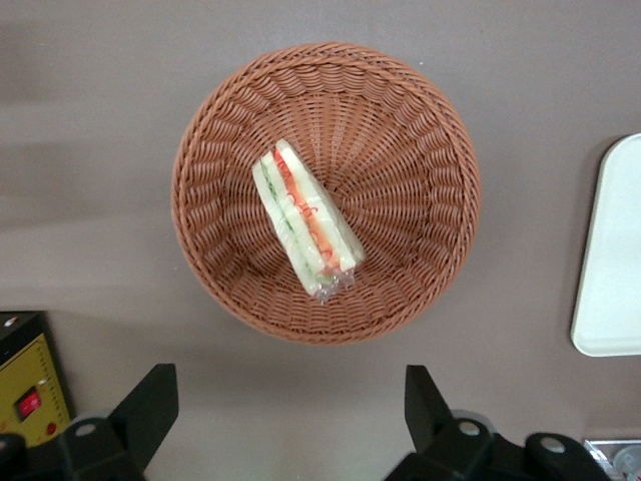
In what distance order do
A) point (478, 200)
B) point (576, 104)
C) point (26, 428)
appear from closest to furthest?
point (478, 200)
point (576, 104)
point (26, 428)

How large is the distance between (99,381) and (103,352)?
47 mm

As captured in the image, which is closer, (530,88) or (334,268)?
(334,268)

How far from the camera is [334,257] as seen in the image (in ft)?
1.023

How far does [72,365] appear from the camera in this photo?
0.496 meters

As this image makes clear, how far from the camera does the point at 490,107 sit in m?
0.387

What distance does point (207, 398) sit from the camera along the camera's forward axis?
513 millimetres

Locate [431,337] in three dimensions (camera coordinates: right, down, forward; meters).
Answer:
(0.133, 0.113, 0.478)

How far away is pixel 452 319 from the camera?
0.469 metres

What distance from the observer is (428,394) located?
12.2 cm

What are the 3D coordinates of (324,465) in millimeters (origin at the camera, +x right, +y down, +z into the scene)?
(1, 313, 551)

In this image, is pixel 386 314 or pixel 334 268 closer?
pixel 334 268

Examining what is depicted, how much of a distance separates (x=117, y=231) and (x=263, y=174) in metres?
0.194

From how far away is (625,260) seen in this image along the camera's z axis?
0.440 metres

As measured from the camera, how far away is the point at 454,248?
0.376m

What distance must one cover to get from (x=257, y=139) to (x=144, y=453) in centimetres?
31.5

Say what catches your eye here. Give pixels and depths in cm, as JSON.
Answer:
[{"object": "cream rectangular tray", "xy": [612, 261], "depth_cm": 44.1}, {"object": "round reddish-brown wicker basket", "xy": [421, 151], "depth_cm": 38.7}, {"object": "sandwich", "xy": [305, 226], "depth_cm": 32.6}, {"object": "red button", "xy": [31, 396], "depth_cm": 44.1}]

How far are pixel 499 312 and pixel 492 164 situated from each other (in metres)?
0.179
